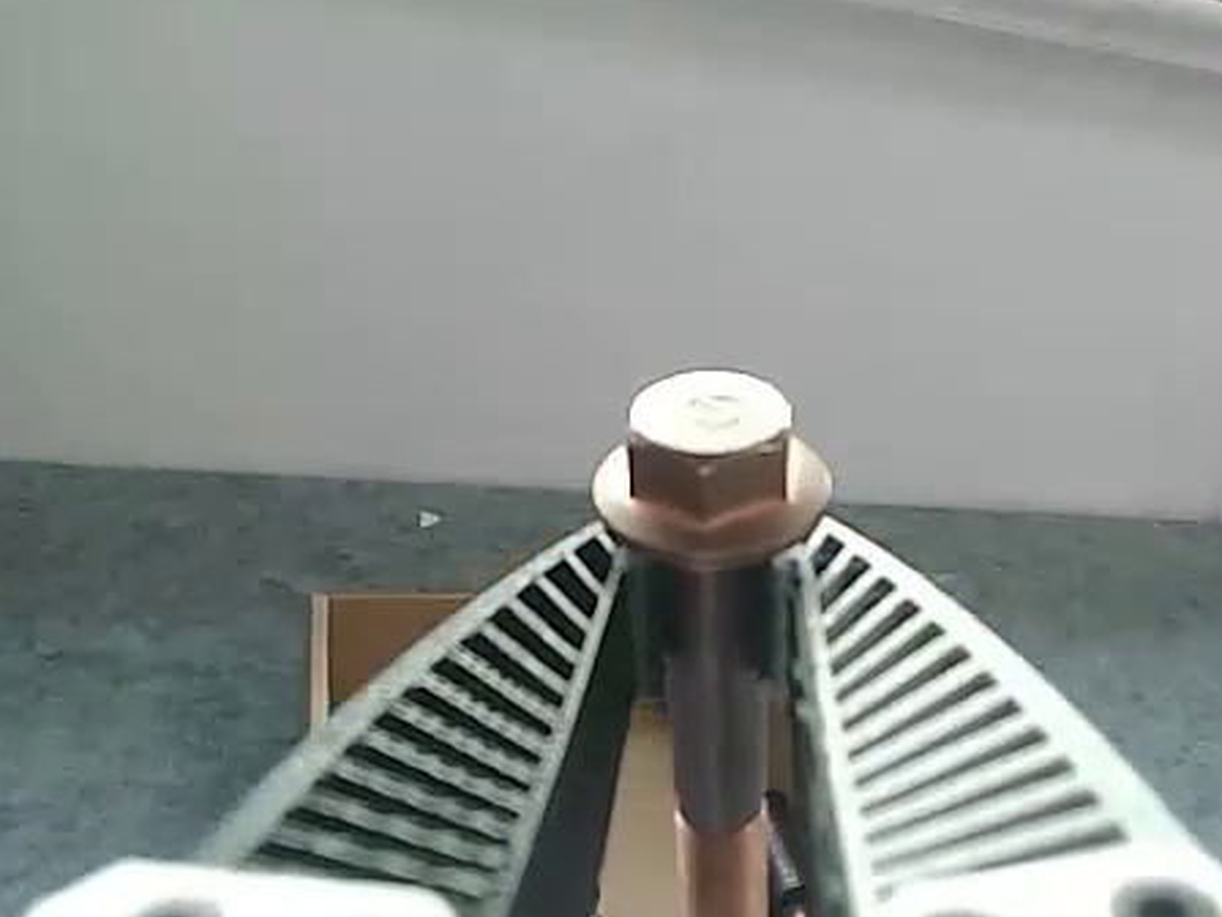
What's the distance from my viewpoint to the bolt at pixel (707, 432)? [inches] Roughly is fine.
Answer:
~5 inches
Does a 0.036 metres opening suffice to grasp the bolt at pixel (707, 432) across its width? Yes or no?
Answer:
yes
